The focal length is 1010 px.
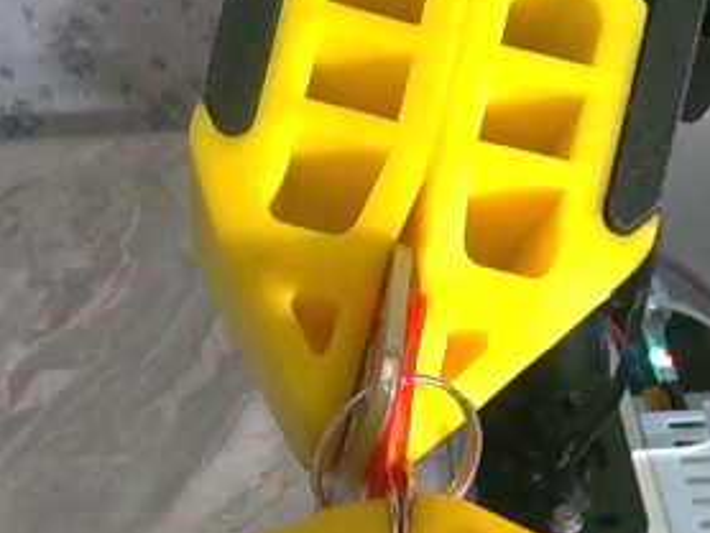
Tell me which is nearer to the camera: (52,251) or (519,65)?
(519,65)

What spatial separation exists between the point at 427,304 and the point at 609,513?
1.152 feet

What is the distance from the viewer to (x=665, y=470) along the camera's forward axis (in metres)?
0.452

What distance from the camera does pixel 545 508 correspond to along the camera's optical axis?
16.91 inches

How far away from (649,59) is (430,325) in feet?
0.125

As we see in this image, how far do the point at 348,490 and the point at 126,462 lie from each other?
1.281 ft

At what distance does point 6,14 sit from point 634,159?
2.288 ft

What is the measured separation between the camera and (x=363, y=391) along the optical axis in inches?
4.11

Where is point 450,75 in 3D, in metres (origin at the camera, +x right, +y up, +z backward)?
(0.010, 0.021, -0.107)

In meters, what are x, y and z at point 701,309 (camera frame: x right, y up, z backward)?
(0.181, -0.022, -0.523)

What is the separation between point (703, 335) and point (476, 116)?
1.444 ft

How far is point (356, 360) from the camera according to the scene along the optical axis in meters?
0.107

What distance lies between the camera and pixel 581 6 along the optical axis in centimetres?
11.0

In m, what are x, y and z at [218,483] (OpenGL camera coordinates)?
(-0.062, -0.098, -0.464)

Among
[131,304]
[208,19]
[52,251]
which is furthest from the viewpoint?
[208,19]

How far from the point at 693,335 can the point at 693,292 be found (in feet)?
0.097

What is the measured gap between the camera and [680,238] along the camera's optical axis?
1.866ft

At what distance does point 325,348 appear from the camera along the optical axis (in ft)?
0.352

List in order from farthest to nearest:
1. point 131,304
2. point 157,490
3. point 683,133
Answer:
point 683,133, point 131,304, point 157,490

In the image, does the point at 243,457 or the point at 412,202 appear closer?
the point at 412,202

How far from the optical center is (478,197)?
0.355 ft

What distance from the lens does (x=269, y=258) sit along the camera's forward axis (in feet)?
0.347
